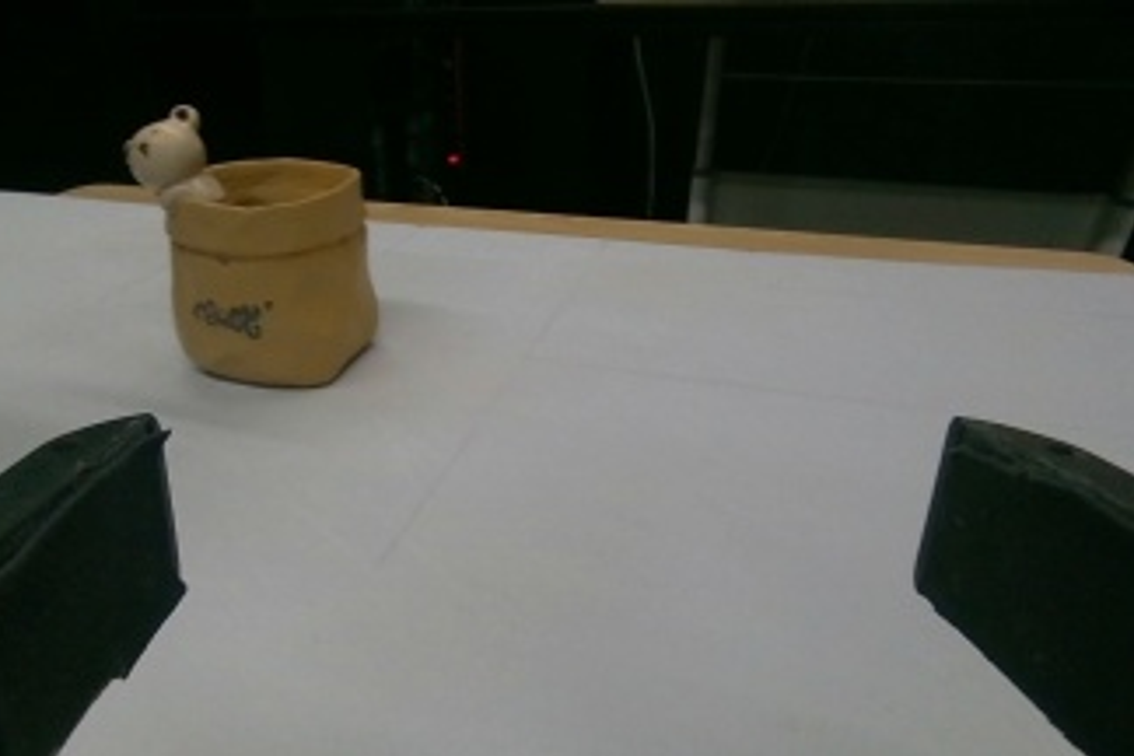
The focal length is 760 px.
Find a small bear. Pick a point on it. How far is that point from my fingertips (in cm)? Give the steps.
Where the fingertips would meet: pixel (541, 464), depth ≈ 11.2 cm
Small bear: pixel (159, 152), depth ≈ 27.4 cm
Forward = object depth − fingertip depth = 27.4 − 11.2 = 16.2 cm
Right of the fingertips ≈ -12.5 cm
Down from the fingertips ≈ -10.3 cm
Straight-line distance = √(forward² + right² + down²) = √(16.2² + (-12.5)² + (-10.3)²) = 22.9 cm
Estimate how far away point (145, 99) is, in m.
1.430
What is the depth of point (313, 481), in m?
0.258
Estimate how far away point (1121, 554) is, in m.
0.063
